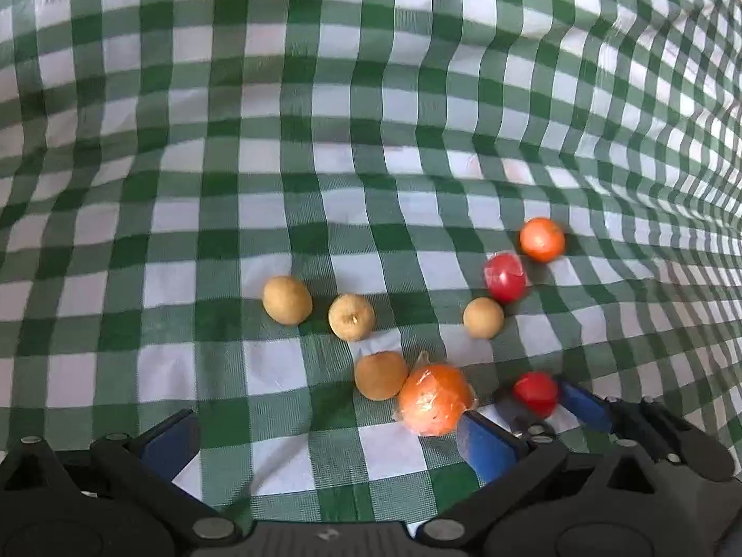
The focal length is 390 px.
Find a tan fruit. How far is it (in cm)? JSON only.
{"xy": [380, 375], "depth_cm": 19.5}
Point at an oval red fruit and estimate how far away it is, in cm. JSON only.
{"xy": [504, 277], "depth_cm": 23.9}
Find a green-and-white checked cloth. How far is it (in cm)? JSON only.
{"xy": [289, 178], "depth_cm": 27.6}
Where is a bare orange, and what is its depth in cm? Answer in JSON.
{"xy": [541, 239], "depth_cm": 26.4}
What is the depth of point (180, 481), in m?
0.167
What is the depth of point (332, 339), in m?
0.217
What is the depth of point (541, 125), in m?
0.320
